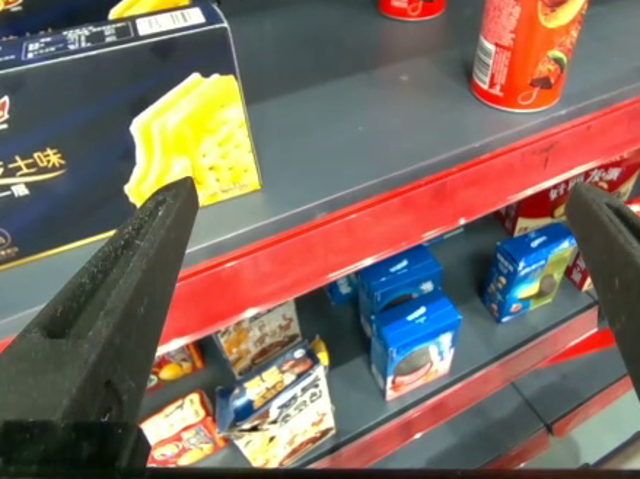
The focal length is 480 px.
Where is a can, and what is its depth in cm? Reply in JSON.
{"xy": [534, 35], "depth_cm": 30.6}
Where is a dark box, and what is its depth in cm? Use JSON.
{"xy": [24, 172], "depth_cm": 22.1}
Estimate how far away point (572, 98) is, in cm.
35.0
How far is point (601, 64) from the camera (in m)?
0.382
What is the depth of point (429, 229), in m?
0.315
